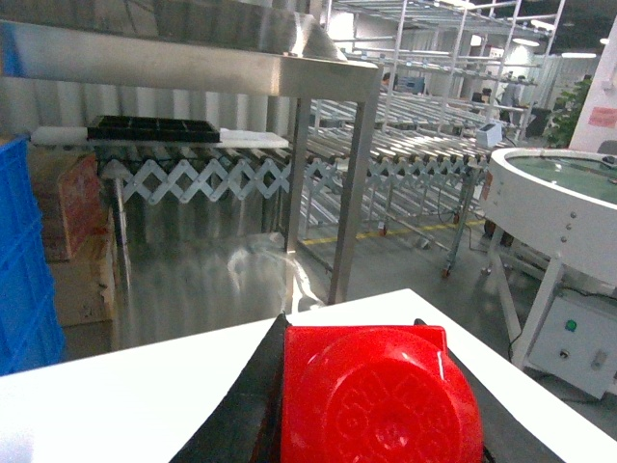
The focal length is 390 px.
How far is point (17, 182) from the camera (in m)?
0.680
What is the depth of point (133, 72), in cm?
69.4
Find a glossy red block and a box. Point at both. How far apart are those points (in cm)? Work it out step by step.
Glossy red block: at (376, 394), depth ≈ 6.2 cm
Box: at (84, 279), depth ≈ 95.1 cm
Gap across the image ≈ 58.0 cm
Depth gap = 95.1 - 6.2 = 88.9 cm
Total distance = √(gap across the image² + depth gap²) = √(58.0² + 88.9²) = 106.1 cm
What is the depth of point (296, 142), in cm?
132.7
